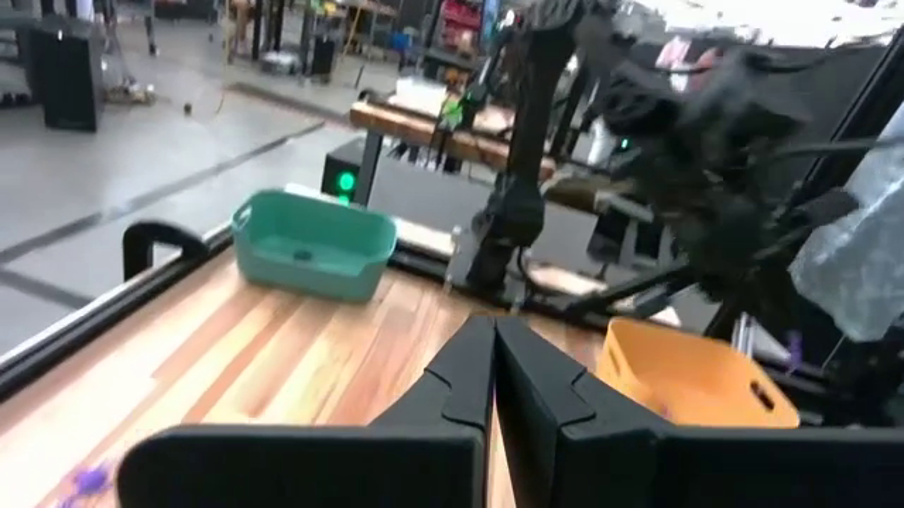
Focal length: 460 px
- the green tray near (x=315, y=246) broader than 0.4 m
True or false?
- false
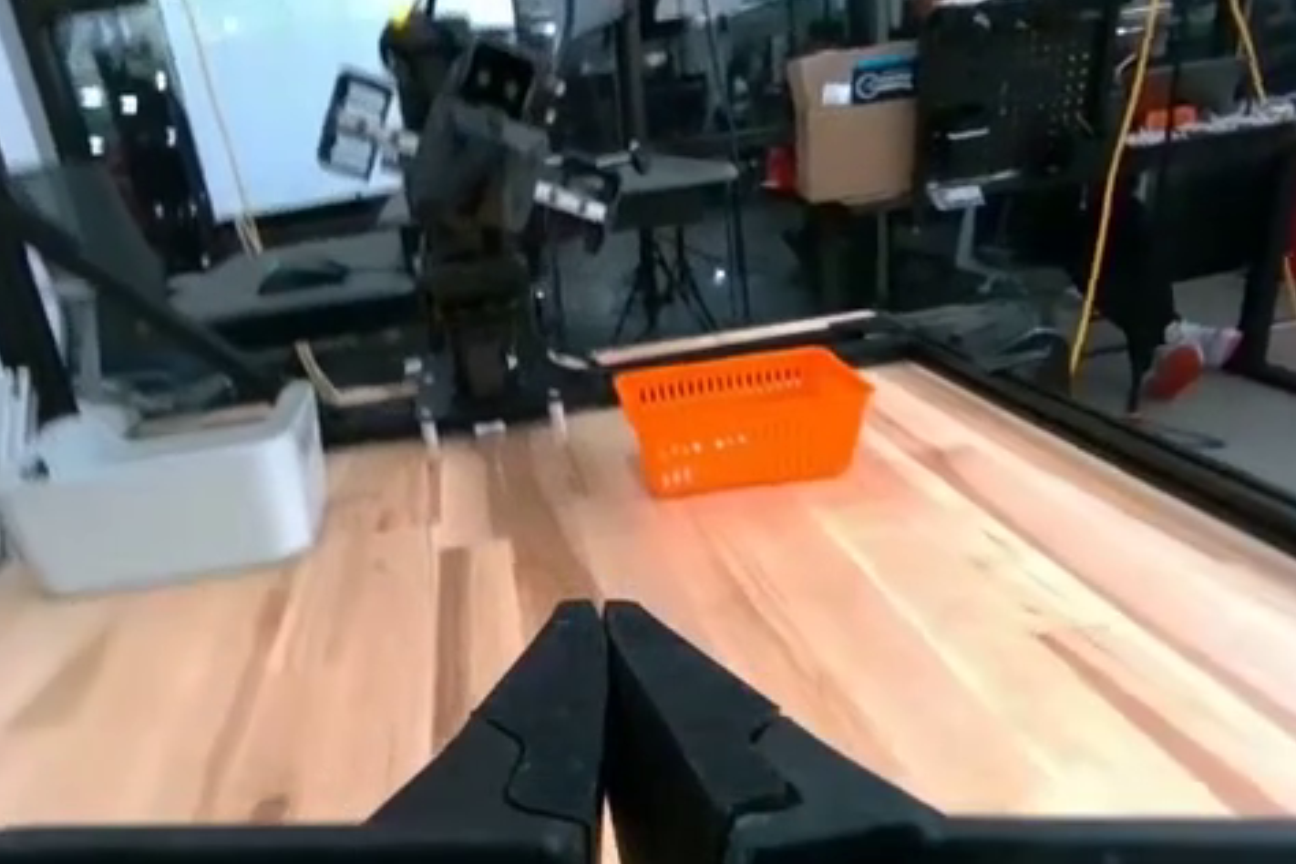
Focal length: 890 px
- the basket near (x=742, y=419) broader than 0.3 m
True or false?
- false
